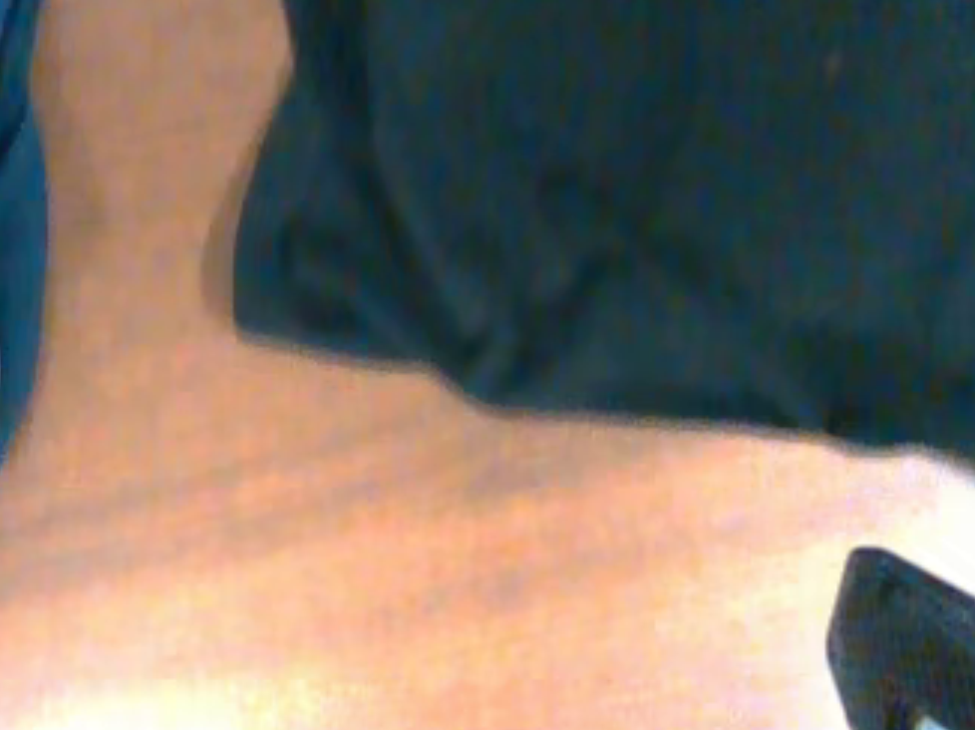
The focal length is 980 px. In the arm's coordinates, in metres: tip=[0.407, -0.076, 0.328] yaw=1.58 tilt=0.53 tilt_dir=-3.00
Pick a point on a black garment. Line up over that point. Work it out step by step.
Black garment: at (797, 130)
Going straight down, the gripper lands at: (425, 394)
Offset right in the image ~ 0.162 m
Offset up in the image ~ 0.118 m
Image right, in the arm's axes = (cos(yaw), sin(yaw)) = (cos(1.58), sin(1.58)) = (-0.009, 1.000)
Image up, in the arm's axes = (-sin(yaw), cos(yaw)) = (-1.000, -0.009)
Move = offset right * image right + offset up * image up = 0.162 * (-0.009, 1.000) + 0.118 * (-1.000, -0.009) = (-0.119, 0.161) m
New position = tip + move = (0.407, -0.076) + (-0.119, 0.161) = (0.288, 0.085) m
Distance to move = sqrt((-0.119)**2 + 0.161**2) = 0.200 m
Lined up before moving (within 0.02 m)? 0.200 >= 0.02, so no
